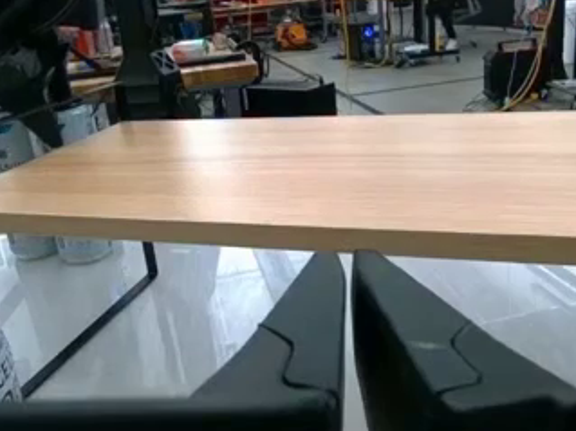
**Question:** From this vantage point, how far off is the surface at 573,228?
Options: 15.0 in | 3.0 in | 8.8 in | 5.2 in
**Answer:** 8.8 in

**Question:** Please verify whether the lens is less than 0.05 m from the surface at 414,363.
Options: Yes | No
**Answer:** No

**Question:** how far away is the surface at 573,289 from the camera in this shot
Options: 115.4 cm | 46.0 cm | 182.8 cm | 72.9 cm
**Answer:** 46.0 cm

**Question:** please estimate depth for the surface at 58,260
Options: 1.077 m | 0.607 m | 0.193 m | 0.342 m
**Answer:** 0.607 m

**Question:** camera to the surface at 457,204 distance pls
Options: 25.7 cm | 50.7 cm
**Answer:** 25.7 cm

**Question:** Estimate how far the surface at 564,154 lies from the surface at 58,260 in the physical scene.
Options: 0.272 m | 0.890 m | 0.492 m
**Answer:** 0.492 m

